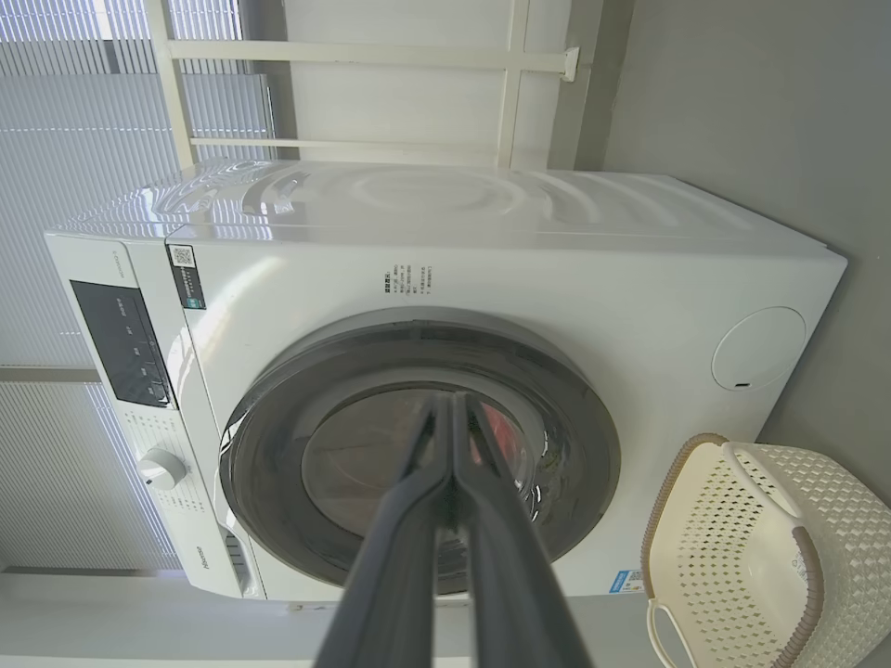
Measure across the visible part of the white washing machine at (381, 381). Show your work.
Physical size ≈ 74.9 cm
Edges: (104, 381), (785, 381)
Apparent size = 785 - 104 = 681 px
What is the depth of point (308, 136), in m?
1.022
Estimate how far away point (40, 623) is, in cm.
150.0
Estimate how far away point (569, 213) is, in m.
0.490
